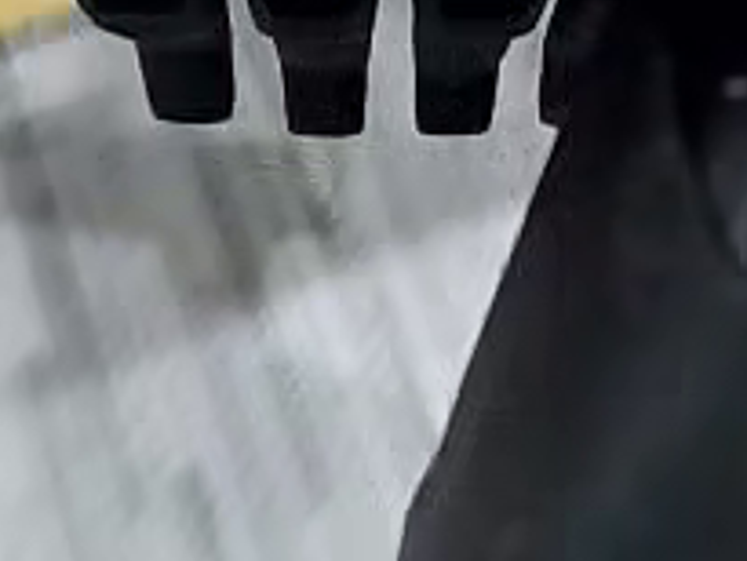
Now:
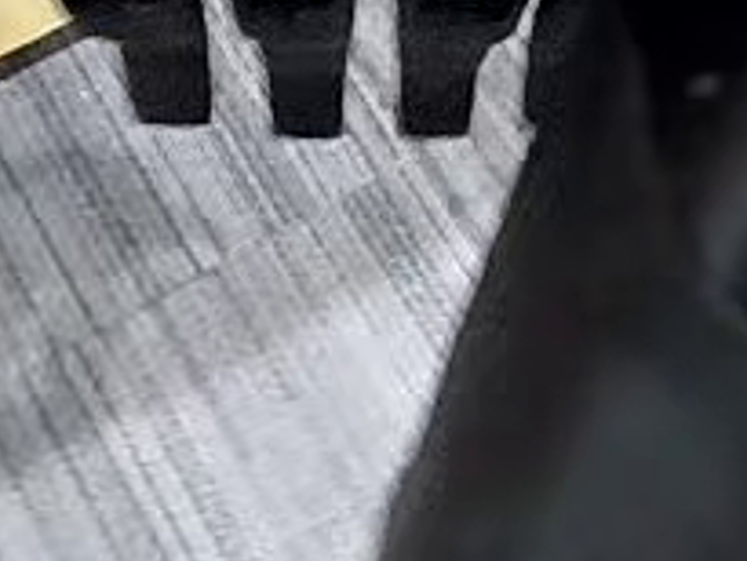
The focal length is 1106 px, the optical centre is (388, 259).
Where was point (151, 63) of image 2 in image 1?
on the gripper
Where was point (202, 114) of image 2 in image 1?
on the gripper
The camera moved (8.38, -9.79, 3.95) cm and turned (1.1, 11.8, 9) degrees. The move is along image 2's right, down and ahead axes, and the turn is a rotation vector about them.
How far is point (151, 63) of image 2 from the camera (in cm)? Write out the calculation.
In image 1: it moves with the camera, so can't triangulate
Depth ≈ 14.2 cm
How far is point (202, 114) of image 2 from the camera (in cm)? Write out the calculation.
In image 1: it moves with the camera, so can't triangulate
Depth ≈ 15.8 cm
